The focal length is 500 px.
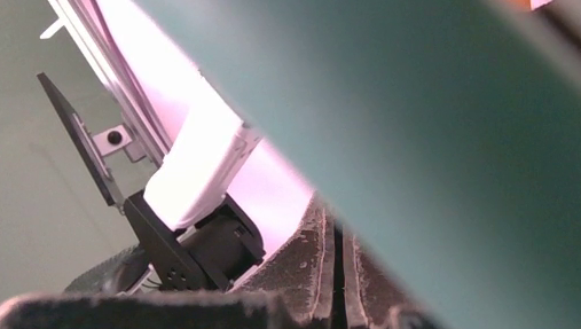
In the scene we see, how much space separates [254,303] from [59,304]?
1.3 cm

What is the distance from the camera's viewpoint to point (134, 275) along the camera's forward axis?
2.552ft

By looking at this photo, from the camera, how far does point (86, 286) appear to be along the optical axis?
2.905 feet

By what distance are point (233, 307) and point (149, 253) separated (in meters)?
0.50

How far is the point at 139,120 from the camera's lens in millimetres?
863

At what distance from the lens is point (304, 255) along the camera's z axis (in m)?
0.10

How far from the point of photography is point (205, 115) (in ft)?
1.34

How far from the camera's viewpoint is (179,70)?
2.676ft

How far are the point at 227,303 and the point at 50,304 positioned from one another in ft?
0.04

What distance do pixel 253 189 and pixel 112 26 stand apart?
35.2 cm

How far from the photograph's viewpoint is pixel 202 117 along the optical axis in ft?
1.35

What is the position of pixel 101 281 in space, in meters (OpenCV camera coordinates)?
(-0.297, 0.185, 0.828)

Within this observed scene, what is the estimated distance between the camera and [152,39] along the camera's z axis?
2.666 ft

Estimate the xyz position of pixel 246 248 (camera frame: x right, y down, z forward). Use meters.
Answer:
(-0.044, 0.087, 0.531)

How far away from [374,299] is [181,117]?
0.81m

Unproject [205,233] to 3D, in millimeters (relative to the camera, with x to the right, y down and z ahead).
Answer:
(-84, 69, 519)

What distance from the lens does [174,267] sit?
1.642 feet
